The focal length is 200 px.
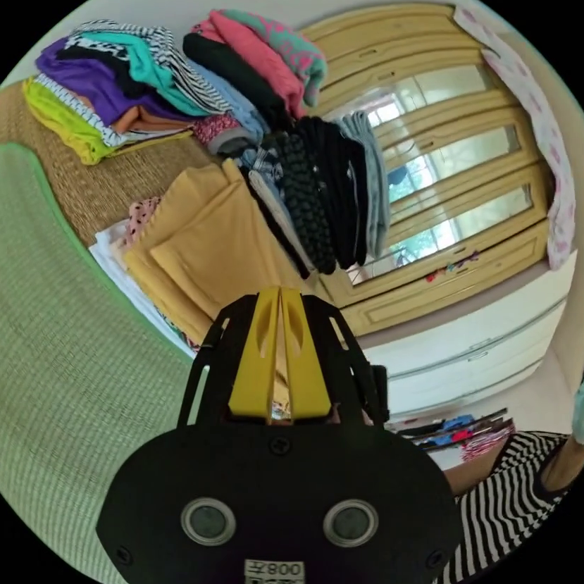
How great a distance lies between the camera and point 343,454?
0.04 m

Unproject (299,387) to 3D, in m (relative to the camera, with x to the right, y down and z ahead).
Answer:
(0.003, 0.035, 0.068)

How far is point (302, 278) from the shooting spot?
47.6 cm

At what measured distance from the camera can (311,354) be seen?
80 mm

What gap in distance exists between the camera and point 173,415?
0.611 feet

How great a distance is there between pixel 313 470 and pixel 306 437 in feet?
0.03

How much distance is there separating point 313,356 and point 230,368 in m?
0.03

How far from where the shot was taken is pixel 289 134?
316 millimetres

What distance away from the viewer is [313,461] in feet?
0.14

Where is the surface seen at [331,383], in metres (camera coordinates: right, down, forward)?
(0.015, 0.034, 0.069)

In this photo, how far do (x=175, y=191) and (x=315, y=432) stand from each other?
0.788ft

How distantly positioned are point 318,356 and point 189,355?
0.21 m

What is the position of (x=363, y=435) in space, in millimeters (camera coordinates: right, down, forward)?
(22, 42, 48)

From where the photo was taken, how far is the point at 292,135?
1.025 feet

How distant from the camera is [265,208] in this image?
40.7 centimetres

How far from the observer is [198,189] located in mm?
202

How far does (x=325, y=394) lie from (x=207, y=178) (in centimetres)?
27.2
